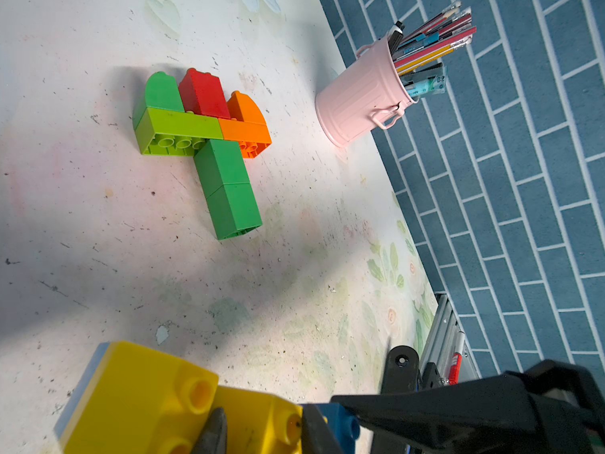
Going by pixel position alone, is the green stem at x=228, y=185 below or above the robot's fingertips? above
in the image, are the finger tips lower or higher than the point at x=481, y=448 higher
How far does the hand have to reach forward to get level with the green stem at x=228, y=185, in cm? 17 cm
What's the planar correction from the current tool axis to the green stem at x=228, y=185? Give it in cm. 3 cm to the left / 3 cm up
